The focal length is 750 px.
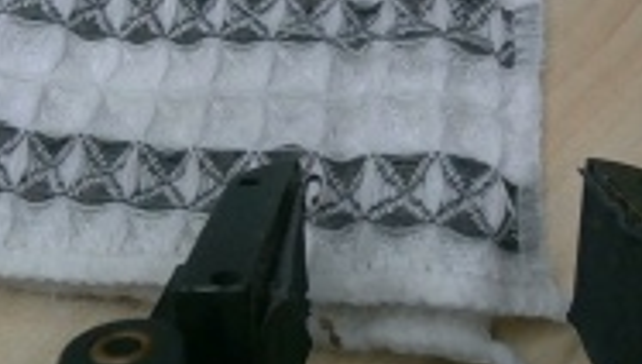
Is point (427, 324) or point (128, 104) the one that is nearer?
point (427, 324)

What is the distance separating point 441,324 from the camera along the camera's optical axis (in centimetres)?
11.5

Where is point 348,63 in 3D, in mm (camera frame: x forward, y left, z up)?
(135, -5, 22)

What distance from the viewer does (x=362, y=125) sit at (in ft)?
0.43

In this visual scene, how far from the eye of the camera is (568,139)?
124mm

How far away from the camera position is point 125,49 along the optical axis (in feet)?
0.47

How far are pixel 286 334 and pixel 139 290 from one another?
0.05m

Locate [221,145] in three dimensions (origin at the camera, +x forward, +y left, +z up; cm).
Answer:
(13.2, 1.7, 0.6)

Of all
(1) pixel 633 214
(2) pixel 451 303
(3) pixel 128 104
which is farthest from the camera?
(3) pixel 128 104

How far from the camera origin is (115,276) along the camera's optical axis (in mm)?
124

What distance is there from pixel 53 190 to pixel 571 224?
0.09 m

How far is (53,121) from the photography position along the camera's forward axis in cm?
13.9

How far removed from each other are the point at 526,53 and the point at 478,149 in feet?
0.07

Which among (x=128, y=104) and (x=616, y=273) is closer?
(x=616, y=273)

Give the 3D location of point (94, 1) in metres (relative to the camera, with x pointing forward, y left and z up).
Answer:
(0.149, 0.044, 0.035)

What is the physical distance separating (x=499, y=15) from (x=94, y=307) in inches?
3.44

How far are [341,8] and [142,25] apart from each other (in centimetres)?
3.8

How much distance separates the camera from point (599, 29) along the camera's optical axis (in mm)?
132

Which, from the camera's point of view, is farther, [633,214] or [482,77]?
[482,77]

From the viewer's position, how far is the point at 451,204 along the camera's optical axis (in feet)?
0.40

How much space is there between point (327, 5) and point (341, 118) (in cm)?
2.5

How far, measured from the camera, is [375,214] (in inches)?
4.83

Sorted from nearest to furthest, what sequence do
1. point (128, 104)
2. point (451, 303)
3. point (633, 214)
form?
point (633, 214), point (451, 303), point (128, 104)
